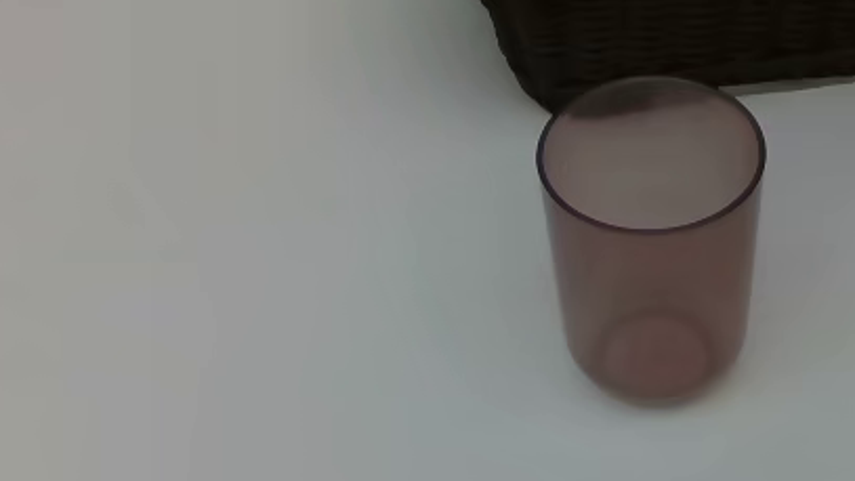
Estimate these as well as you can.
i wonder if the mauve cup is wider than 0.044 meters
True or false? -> True.
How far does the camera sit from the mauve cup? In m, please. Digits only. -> 0.410
